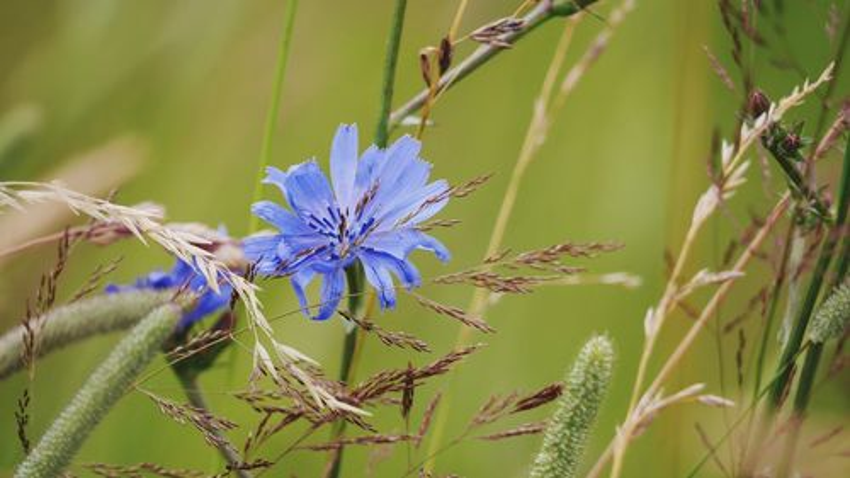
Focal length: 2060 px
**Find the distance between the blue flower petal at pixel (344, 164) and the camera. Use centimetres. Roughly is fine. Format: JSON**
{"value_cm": 37}

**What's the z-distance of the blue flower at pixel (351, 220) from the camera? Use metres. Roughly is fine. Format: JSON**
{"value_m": 0.37}

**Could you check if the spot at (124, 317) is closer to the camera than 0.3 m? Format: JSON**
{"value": false}

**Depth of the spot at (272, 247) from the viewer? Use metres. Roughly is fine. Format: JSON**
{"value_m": 0.37}

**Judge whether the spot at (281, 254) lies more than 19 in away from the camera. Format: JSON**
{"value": false}

